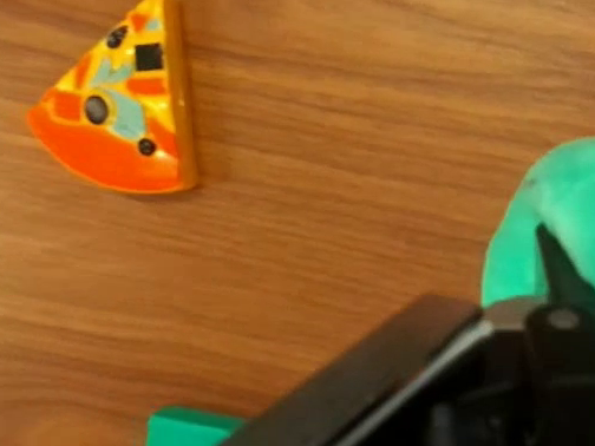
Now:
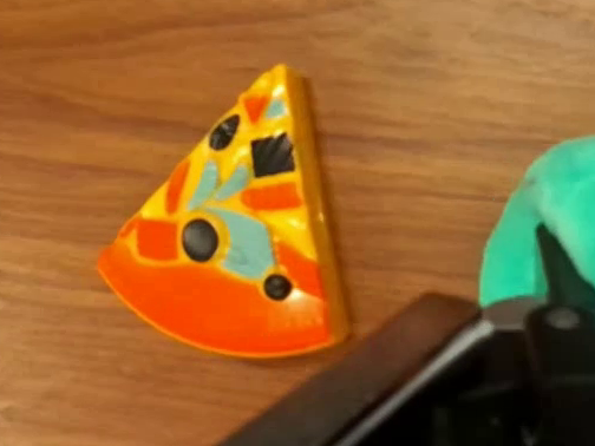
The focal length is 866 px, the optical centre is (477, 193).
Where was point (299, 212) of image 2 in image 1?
[165, 98]
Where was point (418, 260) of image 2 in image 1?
[247, 138]
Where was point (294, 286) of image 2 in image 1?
[158, 148]
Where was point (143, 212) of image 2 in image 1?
[58, 86]
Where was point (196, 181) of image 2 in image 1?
[96, 68]
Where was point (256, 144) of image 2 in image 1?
[138, 48]
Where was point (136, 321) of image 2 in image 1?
[53, 160]
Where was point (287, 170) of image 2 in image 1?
[158, 68]
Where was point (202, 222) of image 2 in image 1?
[98, 97]
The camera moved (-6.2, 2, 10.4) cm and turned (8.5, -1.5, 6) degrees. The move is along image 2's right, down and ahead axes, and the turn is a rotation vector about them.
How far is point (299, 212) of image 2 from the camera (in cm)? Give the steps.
In image 1: (165, 98)
Lens distortion: small
With the camera's turn undone = (165, 98) rotated by (-8.5, 1.5, -6) degrees = (190, 258)
Disparity in x = 190 - 299 = -109 px
Pixels from centre = 190 - 477 = -287 px
Depth = (focal length * move right - pixels from centre * move ahead) / disparity = (866 * (-6.2) - (-287) * 10.4) / (-109) = (-5369.2 - (-2984.8)) / (-109) = -2384.4 / (-109) = 21.9 cm
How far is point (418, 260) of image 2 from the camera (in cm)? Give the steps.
In image 1: (247, 138)
Lens distortion: small
With the camera's turn undone = (247, 138) rotated by (-8.5, 1.5, -6) degrees = (273, 290)
Disparity in x = 273 - 418 = -145 px
Pixels from centre = 273 - 477 = -204 px
Depth = (focal length * move right - pixels from centre * move ahead) / disparity = (866 * (-6.2) - (-204) * 10.4) / (-145) = (-5369.2 - (-2121.6)) / (-145) = -3247.6 / (-145) = 22.4 cm
